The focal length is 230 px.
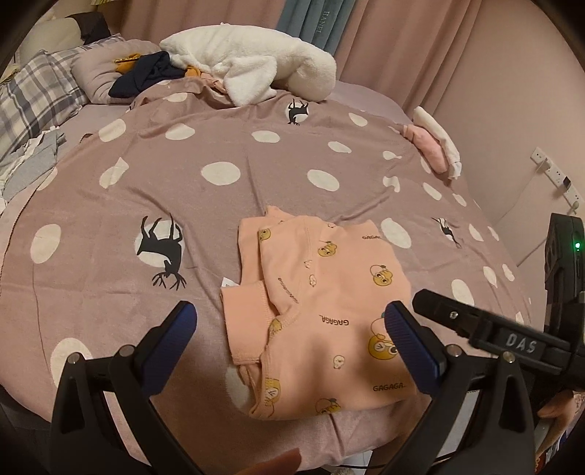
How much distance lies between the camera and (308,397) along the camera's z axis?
0.449ft

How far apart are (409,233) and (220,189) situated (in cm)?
32.1

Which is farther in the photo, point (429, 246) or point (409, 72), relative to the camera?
point (409, 72)

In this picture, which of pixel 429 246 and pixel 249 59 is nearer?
pixel 429 246

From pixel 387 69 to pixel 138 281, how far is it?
1.564 metres

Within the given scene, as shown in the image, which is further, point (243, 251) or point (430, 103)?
point (430, 103)

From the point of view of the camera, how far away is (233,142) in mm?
400

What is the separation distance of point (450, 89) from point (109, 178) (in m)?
1.882

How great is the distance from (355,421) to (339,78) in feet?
4.724

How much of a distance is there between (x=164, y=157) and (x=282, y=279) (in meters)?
0.294

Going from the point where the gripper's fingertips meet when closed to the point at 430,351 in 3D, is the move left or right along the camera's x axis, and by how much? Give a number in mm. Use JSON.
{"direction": "right", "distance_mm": 52}

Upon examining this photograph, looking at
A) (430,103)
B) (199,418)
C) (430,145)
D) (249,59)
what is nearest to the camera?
(199,418)

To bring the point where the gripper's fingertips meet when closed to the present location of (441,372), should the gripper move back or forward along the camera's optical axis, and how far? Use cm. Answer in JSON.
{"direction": "back", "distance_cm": 7.5}

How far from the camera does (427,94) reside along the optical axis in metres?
1.124

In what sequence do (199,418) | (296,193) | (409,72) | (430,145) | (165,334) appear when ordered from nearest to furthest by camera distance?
(165,334)
(199,418)
(296,193)
(430,145)
(409,72)

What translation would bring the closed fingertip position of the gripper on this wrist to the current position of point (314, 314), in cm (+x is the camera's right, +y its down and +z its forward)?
(1.9, 3.0, 5.2)

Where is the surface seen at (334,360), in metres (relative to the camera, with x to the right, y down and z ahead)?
(0.034, 0.099, 0.161)

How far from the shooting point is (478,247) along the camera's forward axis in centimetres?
42.5

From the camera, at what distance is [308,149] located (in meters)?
0.463

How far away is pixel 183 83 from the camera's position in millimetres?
423

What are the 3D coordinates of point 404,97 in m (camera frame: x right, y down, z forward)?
(0.758, -0.958, 1.152)

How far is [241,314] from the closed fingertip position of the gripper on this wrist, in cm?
6.8

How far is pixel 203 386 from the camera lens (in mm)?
140

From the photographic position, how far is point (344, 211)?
0.339 meters

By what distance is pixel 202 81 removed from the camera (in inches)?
16.94

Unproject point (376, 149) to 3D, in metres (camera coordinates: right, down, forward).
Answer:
(0.240, -0.255, 0.575)

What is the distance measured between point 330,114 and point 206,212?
0.487 metres
